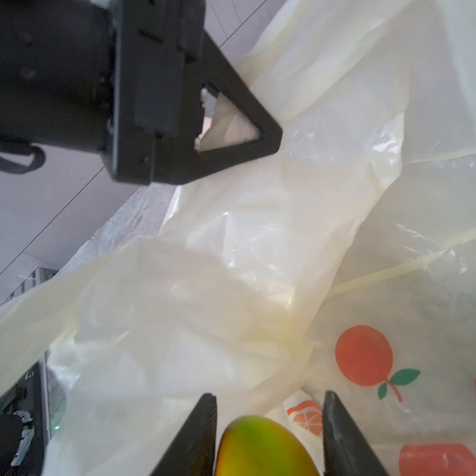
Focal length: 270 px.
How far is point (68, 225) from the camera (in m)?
0.53
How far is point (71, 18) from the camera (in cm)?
10.2
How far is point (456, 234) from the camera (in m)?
0.23
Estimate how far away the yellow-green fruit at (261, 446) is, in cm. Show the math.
Real span ≈ 2.4 cm
Endpoints: (219, 446), (302, 446)
Span in the image = 302 - 219 = 83 px
Distance from the camera = focal length × real span / span in the image = 270 × 2.4 / 83 = 7.8 cm
